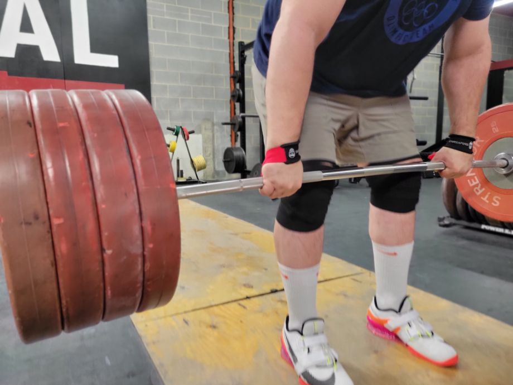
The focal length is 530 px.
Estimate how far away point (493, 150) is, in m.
2.104
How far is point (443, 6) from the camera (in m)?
1.410
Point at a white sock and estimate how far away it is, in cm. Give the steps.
Location: (300, 294)
Edge pixels: (299, 269), (300, 330)
Size in pixels = sqrt((300 - 299)^2 + (330 - 269)^2) = 61 px
True size: about 17.4 cm
Depth = focal length * true size / size in pixels = 530 * 17.4 / 61 = 151.2 cm
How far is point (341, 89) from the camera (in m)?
1.499
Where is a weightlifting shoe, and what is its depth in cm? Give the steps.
Location: (410, 332)
Edge pixels: (369, 307), (457, 361)
Size in pixels = sqrt((457 - 369)^2 + (361 - 307)^2) = 103 px
True size: about 31.1 cm
Depth = focal length * true size / size in pixels = 530 * 31.1 / 103 = 160.0 cm
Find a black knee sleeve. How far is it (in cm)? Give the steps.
Location: (307, 201)
Edge pixels: (291, 229), (330, 162)
Size in pixels = sqrt((330 - 291)^2 + (229 - 162)^2) = 78 px
True size: about 21.5 cm
Depth = focal length * true size / size in pixels = 530 * 21.5 / 78 = 146.1 cm
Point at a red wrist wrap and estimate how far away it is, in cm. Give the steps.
Location: (283, 154)
Edge pixels: (265, 158), (298, 150)
Size in pixels = sqrt((298 - 265)^2 + (158 - 150)^2) = 34 px
True size: about 8.4 cm
Depth = focal length * true size / size in pixels = 530 * 8.4 / 34 = 130.9 cm
